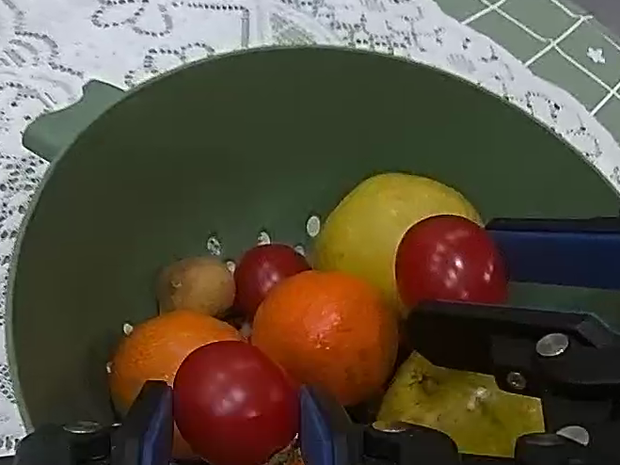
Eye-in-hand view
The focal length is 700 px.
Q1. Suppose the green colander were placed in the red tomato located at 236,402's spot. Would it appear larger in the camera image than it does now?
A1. Yes.

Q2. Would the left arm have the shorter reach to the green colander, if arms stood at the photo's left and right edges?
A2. Yes.

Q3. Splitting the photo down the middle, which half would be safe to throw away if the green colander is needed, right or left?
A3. Right.

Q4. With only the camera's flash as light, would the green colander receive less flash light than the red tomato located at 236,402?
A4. Yes.

